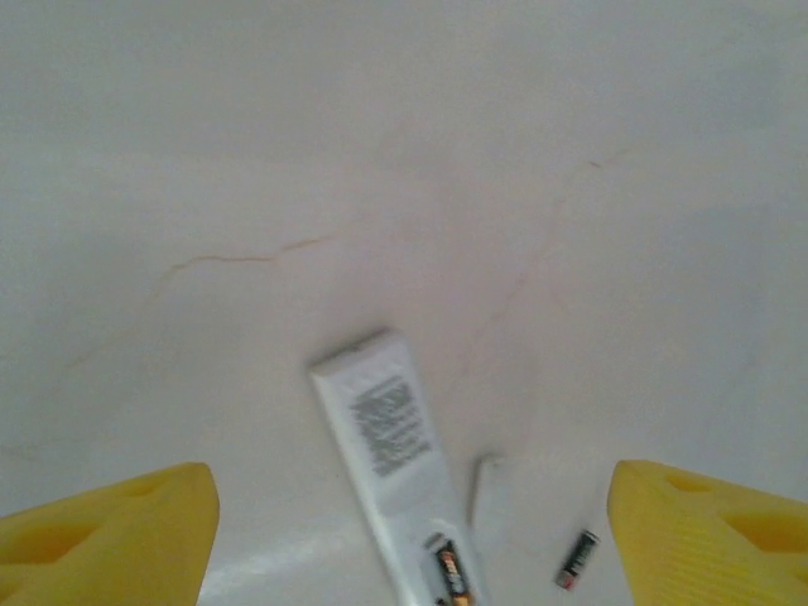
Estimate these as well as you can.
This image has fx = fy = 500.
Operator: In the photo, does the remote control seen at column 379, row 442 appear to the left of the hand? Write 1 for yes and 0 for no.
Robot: 1
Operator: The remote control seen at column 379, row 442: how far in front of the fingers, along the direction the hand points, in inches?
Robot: 4.5 inches
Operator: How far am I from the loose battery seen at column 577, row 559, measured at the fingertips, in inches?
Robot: 12.0 inches
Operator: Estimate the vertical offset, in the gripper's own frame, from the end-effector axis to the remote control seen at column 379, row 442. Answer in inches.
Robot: down by 3.5 inches
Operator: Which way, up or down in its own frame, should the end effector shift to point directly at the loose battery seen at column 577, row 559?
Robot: down
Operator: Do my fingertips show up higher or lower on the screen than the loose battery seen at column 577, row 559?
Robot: higher
